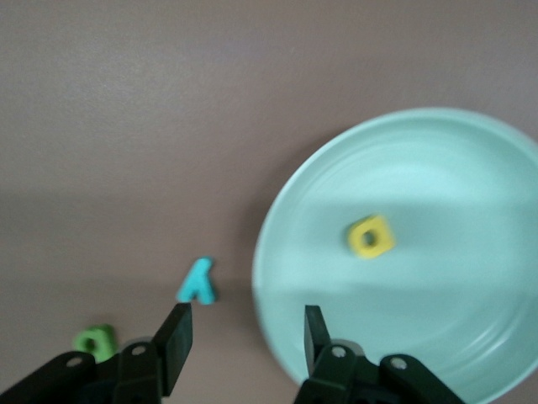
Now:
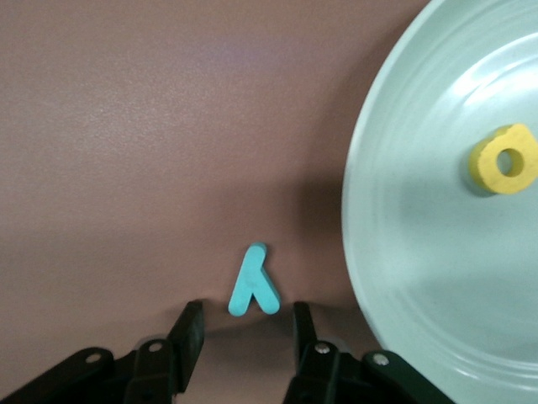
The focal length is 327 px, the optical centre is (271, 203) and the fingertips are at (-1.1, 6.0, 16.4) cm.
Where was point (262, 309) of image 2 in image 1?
[199, 301]
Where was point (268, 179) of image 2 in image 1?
[221, 210]
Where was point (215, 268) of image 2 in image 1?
[172, 268]
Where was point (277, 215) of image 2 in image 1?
[222, 240]
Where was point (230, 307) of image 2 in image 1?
[178, 296]
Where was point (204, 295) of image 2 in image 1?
[160, 284]
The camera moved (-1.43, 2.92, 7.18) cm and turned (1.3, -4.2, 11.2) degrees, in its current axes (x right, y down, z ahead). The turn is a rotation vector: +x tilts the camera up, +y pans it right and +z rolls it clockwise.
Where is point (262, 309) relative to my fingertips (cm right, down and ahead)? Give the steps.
Match in image 1: (199, 301)
Lens distortion: small
Without the rotation = (199, 301) rotated by (-1.3, 4.2, -11.2) degrees = (244, 318)
Shift in x = 244 - 262 = -18 px
Pixels from centre = 244 - 271 = -27 px
Depth = (focal length * move right - pixels from centre * move ahead) / shift = (327 * (-1.43) - (-27) * 7.18) / (-18) = (-467.61 - (-193.86)) / (-18) = -273.75 / (-18) = 15.2 cm
Right of the camera = (x - centre x) * depth / focal length = (262 - 271) * 15.2 / 327 = -0.4 cm
Down from the camera = (y - centre y) * depth / focal length = (309 - 203) * 15.2 / 327 = 4.9 cm
From the fingertips = (right, down, depth) - fingertips = (-0.4, 4.9, 15.2) - (-1.1, 6.0, 16.4) = (0.7, -1.1, -1.2) cm
Between the fingers? maybe
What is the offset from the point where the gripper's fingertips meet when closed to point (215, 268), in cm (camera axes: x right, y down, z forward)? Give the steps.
Match in image 1: (172, 268)
Lens distortion: small
Without the rotation = (172, 268) rotated by (-1.3, 4.2, -11.2) degrees = (212, 290)
Shift in y = 290 - 268 = 22 px
Pixels from centre = 290 - 203 = 87 px
Depth = (focal length * move down - pixels from centre * move ahead) / shift = (327 * 2.92 - 87 * 7.18) / 22 = (954.84 - 624.66) / 22 = 330.18 / 22 = 15.0 cm
Right of the camera = (x - centre x) * depth / focal length = (215 - 271) * 15.0 / 327 = -2.6 cm
Down from the camera = (y - centre y) * depth / focal length = (268 - 203) * 15.0 / 327 = 3.0 cm
From the fingertips = (right, down, depth) - fingertips = (-2.6, 3.0, 15.0) - (-1.1, 6.0, 16.4) = (-1.5, -3.0, -1.4) cm
Between the fingers? no
